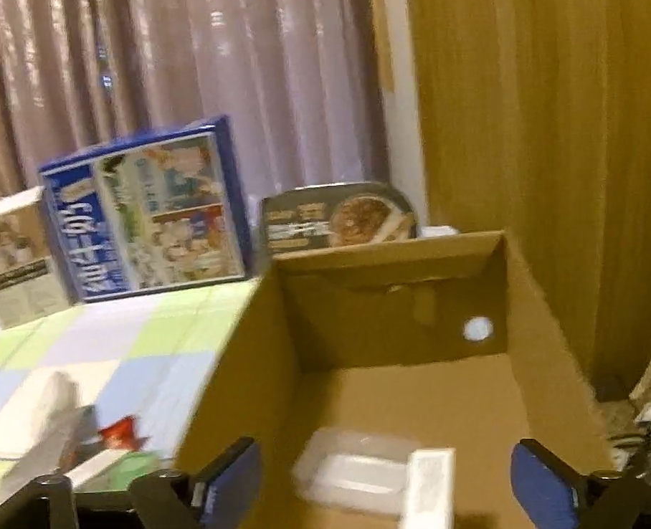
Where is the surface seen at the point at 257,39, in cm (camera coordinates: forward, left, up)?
(149.5, 21.4, 66.9)

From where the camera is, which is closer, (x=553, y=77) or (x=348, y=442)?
(x=348, y=442)

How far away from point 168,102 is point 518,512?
1546mm

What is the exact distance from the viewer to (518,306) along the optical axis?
0.42 m

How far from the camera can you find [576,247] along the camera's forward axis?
84.0 cm

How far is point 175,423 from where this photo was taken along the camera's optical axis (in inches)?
19.39

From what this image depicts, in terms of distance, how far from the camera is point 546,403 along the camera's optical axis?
33.2cm

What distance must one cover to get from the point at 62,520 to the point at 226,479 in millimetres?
39

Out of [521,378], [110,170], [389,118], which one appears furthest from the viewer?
[389,118]

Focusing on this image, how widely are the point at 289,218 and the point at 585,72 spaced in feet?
1.65

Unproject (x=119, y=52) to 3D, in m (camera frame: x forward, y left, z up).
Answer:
(1.488, 0.645, 0.661)

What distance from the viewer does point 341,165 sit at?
63.73 inches

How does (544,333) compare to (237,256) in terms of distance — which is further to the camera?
(237,256)

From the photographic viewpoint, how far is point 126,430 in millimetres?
456

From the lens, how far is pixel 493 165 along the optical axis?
0.79m

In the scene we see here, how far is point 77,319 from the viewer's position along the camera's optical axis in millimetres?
746

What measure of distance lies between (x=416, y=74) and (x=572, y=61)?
0.24m
